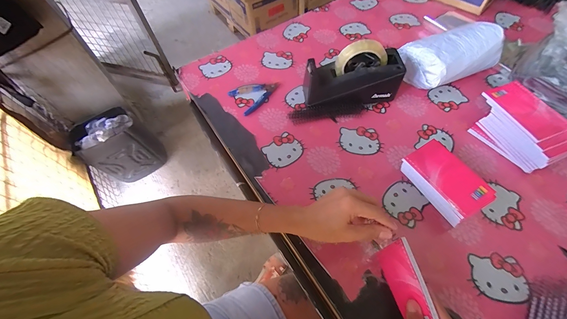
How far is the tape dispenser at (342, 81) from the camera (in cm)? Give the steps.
Edge pixels: (304, 74), (406, 69)
Real size: about 21.5 cm
Apparent size = sqrt((406 - 304)^2 + (74 - 69)^2) = 102 px
Focal length: about 260 px
Distance = focal length * real size / apparent size = 260 * 21.5 / 102 = 54.8 cm
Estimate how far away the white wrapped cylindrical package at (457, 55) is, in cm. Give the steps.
Edge pixels: (406, 69), (504, 38)
Real size: about 23.3 cm
Apparent size = sqrt((504 - 406)^2 + (69 - 38)^2) = 103 px
Distance = focal length * real size / apparent size = 260 * 23.3 / 103 = 58.8 cm
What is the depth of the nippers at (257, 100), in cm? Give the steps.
Edge pixels: (244, 113), (278, 85)
Real size: about 10.3 cm
Apparent size = sqrt((278 - 244)^2 + (113 - 85)^2) = 44 px
Distance = focal length * real size / apparent size = 260 * 10.3 / 44 = 60.9 cm
